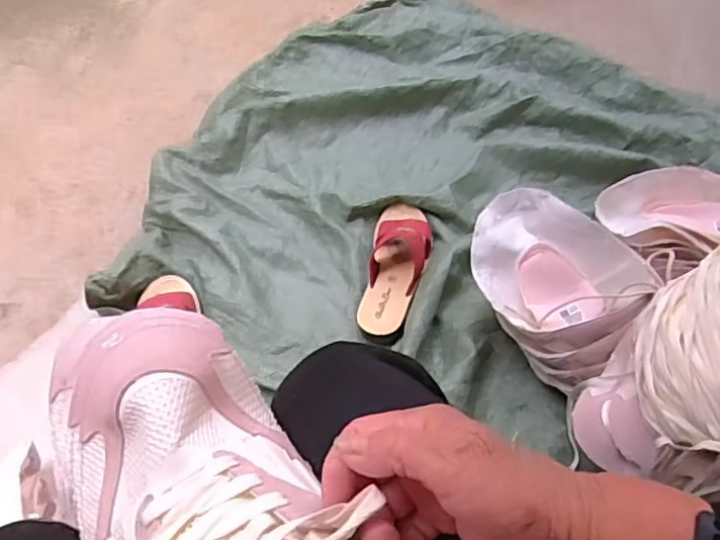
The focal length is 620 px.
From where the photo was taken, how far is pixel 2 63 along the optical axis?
46.27 inches

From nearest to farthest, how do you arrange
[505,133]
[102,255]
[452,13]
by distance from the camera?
1. [102,255]
2. [505,133]
3. [452,13]

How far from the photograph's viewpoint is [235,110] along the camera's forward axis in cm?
102.9

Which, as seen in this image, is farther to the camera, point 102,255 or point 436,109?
point 436,109

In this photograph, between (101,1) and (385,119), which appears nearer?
(385,119)

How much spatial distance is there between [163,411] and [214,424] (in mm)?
31

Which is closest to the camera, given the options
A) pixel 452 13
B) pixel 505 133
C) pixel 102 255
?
pixel 102 255

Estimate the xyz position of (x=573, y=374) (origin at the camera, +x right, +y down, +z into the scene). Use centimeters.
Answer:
(25.8, 12.6, 73.5)

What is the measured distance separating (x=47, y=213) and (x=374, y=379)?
781 mm

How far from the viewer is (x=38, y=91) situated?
44.53 inches

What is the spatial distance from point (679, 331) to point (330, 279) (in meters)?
0.48

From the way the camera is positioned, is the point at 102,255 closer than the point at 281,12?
Yes

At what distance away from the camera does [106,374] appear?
34.0 cm

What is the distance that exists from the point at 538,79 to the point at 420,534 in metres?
0.97

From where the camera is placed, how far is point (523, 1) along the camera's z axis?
1.31 m

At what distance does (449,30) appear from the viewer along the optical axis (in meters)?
1.13

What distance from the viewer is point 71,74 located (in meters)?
1.15

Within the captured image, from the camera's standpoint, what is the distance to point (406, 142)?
3.488 ft

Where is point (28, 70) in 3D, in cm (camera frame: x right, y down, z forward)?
(-59.8, -36.1, 116.2)

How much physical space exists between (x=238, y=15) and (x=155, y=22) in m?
0.16

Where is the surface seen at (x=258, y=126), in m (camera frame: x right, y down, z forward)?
(-0.166, -0.235, 1.031)

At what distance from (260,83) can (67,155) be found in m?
0.34

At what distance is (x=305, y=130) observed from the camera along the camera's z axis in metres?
1.05
